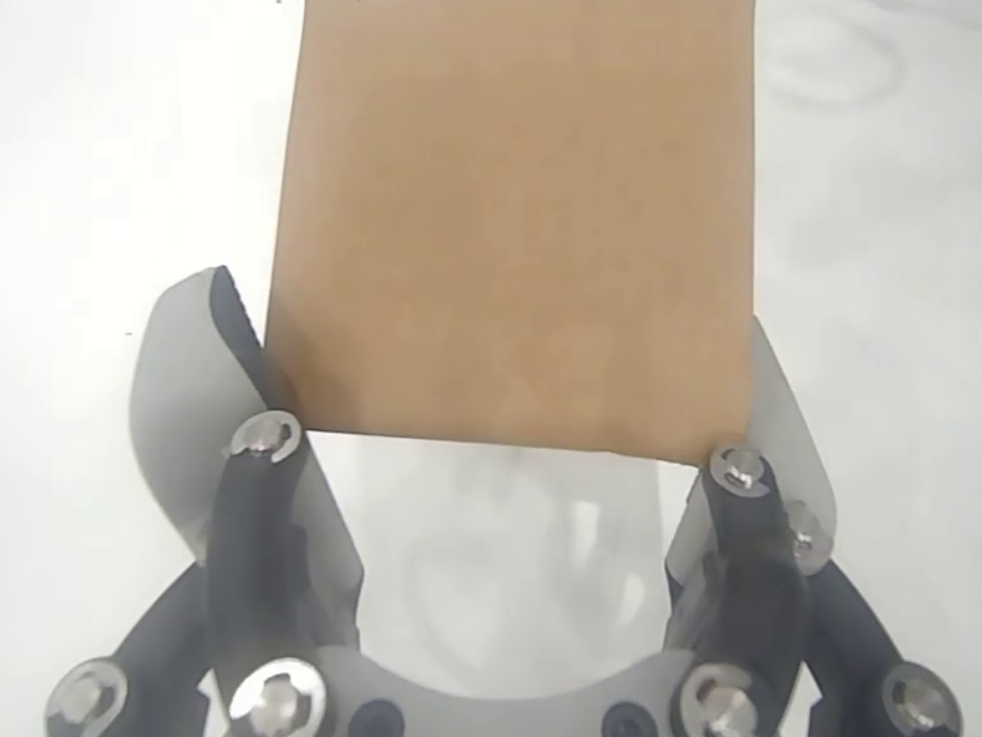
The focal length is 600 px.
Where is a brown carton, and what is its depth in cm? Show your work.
Pixel: (516, 223)
Opposite edges: (279, 215), (751, 219)
Span in pixels = √((751 - 279)² + (219 - 215)²) = 472 px
True span ≈ 8.7 cm
Depth = focal length × true span / span in pixels = 600 × 8.7 / 472 = 11.1 cm
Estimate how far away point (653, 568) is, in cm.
19.8
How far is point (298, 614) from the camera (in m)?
0.068
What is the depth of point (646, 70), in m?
0.106
